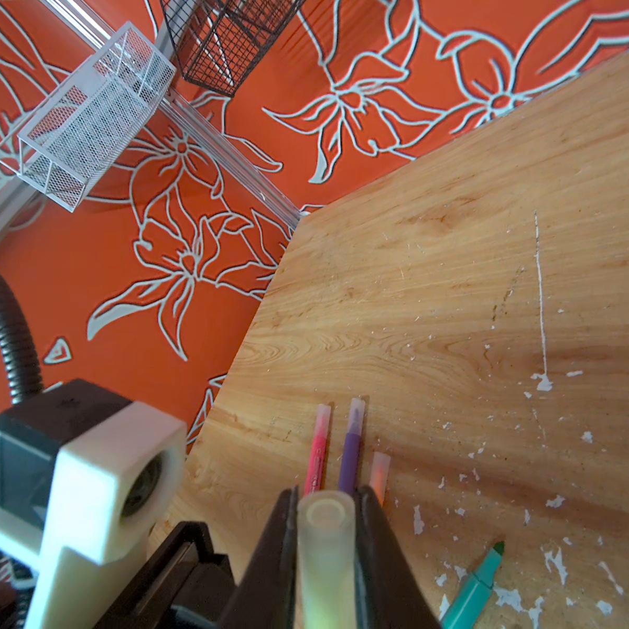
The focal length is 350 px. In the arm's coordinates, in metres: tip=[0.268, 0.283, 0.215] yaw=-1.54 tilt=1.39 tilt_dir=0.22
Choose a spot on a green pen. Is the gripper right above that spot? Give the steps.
Green pen: pixel (480, 597)
Where the gripper would land: (330, 508)
Offset right in the picture ~ -0.057 m, after correcting for the viewing angle (in raw pixels, the point is right of the landing spot)
Offset up in the picture ~ 0.018 m, after correcting for the viewing angle (in raw pixels, the point is below the landing spot)
Picture right, in the arm's axes = (cos(yaw), sin(yaw)) = (cos(-1.54), sin(-1.54)) = (0.031, -1.000)
Picture up, in the arm's axes = (-sin(yaw), cos(yaw)) = (1.000, 0.031)
Move = offset right * picture right + offset up * picture up = -0.057 * (0.031, -1.000) + 0.018 * (1.000, 0.031) = (0.016, 0.058) m
Goal = tip + move = (0.268, 0.283) + (0.016, 0.058) = (0.284, 0.341) m
Length of the move = sqrt(0.016**2 + 0.058**2) = 0.060 m
Lined up (within 0.02 m)? 0.060 >= 0.02, so no
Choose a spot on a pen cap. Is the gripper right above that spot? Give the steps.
Pen cap: pixel (357, 407)
Where the gripper would land: (330, 508)
Offset right in the picture ~ -0.139 m, after correcting for the viewing angle (in raw pixels, the point is right of the landing spot)
Offset up in the picture ~ 0.181 m
Picture right, in the arm's axes = (cos(yaw), sin(yaw)) = (cos(-1.54), sin(-1.54)) = (0.031, -1.000)
Picture up, in the arm's axes = (-sin(yaw), cos(yaw)) = (1.000, 0.031)
Move = offset right * picture right + offset up * picture up = -0.139 * (0.031, -1.000) + 0.181 * (1.000, 0.031) = (0.177, 0.145) m
Goal = tip + move = (0.268, 0.283) + (0.177, 0.145) = (0.445, 0.428) m
Length of the move = sqrt(0.177**2 + 0.145**2) = 0.229 m
Lined up (within 0.02 m)? 0.229 >= 0.02, so no
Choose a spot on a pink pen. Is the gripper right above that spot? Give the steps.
Pink pen: pixel (315, 468)
Where the gripper would land: (330, 508)
Offset right in the picture ~ -0.203 m
Offset up in the picture ~ 0.140 m
Picture right, in the arm's axes = (cos(yaw), sin(yaw)) = (cos(-1.54), sin(-1.54)) = (0.031, -1.000)
Picture up, in the arm's axes = (-sin(yaw), cos(yaw)) = (1.000, 0.031)
Move = offset right * picture right + offset up * picture up = -0.203 * (0.031, -1.000) + 0.140 * (1.000, 0.031) = (0.134, 0.207) m
Goal = tip + move = (0.268, 0.283) + (0.134, 0.207) = (0.402, 0.490) m
Length of the move = sqrt(0.134**2 + 0.207**2) = 0.247 m
Lined up (within 0.02 m)? 0.247 >= 0.02, so no
